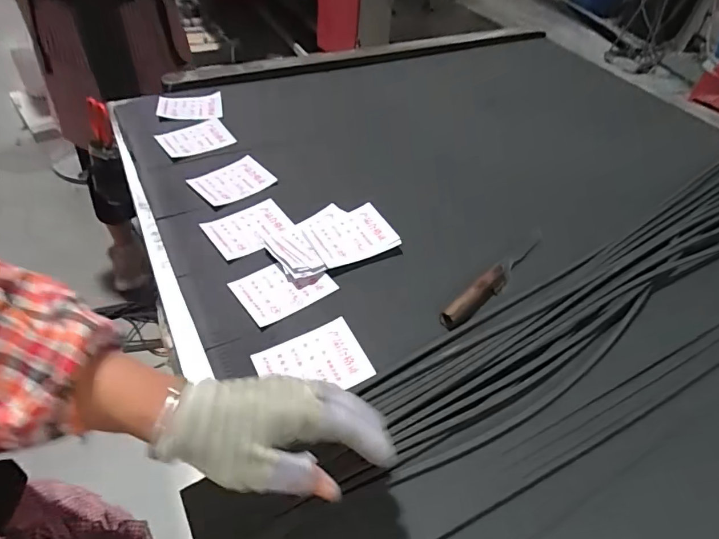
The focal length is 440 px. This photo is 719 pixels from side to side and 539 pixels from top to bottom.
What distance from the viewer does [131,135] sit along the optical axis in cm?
64.8

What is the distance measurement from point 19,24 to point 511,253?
2312 mm

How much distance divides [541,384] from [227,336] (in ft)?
1.063

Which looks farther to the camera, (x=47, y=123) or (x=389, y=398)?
(x=47, y=123)

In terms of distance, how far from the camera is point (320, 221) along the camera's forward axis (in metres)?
0.570

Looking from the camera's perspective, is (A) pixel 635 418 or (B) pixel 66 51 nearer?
(A) pixel 635 418

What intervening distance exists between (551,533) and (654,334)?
26.3 centimetres

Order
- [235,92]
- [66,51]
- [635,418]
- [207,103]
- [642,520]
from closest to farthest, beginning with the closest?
[642,520] < [635,418] < [207,103] < [235,92] < [66,51]

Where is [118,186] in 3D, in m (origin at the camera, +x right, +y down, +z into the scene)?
(-0.476, -0.163, 0.872)

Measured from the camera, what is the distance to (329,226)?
567 millimetres

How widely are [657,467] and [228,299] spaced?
1.479 ft

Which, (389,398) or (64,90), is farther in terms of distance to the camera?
(64,90)

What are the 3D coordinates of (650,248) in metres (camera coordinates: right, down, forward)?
(0.385, -0.028, 0.585)

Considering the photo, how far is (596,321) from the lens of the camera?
502 mm

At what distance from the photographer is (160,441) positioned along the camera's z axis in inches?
11.07

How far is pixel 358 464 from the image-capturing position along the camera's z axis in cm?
37.6

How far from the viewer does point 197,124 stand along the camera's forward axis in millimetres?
678

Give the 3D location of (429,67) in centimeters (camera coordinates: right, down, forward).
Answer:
(14.9, -43.3, 94.7)

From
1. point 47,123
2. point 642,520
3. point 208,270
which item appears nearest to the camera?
point 642,520

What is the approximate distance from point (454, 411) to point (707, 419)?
0.262 metres

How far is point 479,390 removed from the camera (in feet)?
1.416

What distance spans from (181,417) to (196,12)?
2.173m

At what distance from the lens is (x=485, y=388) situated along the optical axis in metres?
0.434
